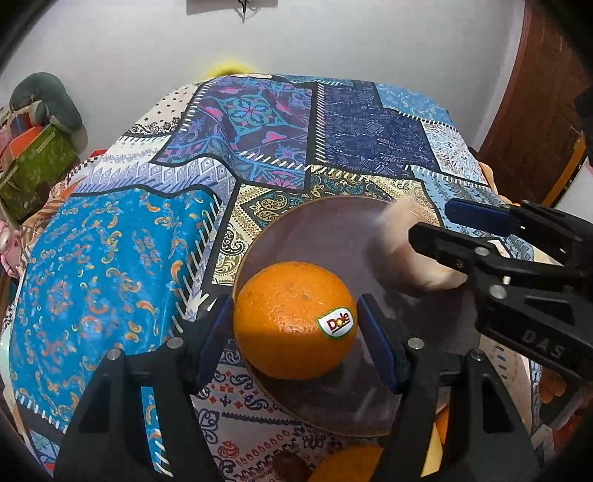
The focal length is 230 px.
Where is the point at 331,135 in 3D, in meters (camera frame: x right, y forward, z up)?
(0.051, 0.317, 0.156)

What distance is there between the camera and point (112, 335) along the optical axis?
0.354 ft

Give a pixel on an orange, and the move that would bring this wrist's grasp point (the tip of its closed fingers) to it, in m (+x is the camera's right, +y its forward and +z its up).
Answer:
(295,321), offset (-0.001, -0.038, 0.000)

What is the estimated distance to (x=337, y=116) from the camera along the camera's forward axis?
349mm

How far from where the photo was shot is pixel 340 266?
17.6 centimetres

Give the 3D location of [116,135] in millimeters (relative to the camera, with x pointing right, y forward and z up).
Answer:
(-1013, 876, 581)

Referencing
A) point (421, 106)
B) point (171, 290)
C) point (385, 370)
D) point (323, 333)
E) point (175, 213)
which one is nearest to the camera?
point (385, 370)

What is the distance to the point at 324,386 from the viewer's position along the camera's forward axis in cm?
11.9

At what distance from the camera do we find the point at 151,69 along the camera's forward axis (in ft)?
2.26

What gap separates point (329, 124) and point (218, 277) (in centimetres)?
29.4

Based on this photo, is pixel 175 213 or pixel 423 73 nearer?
pixel 175 213

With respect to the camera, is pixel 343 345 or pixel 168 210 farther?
pixel 168 210

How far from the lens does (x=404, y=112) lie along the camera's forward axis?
36.3 cm

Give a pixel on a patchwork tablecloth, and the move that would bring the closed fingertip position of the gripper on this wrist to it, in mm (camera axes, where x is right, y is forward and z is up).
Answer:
[111,260], offset (-144, 3, 18)

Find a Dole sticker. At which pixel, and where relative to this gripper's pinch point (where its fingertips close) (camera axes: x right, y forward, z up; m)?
[336,323], offset (0.018, -0.035, -0.003)

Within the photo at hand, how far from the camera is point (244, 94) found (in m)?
0.31

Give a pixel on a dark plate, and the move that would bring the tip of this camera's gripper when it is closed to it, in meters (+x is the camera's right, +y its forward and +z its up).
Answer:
(326,237), offset (0.025, 0.057, 0.036)

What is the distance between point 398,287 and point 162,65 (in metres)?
1.25

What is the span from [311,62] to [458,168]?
994mm

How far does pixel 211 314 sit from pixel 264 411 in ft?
0.26

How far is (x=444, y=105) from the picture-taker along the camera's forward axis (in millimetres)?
1201
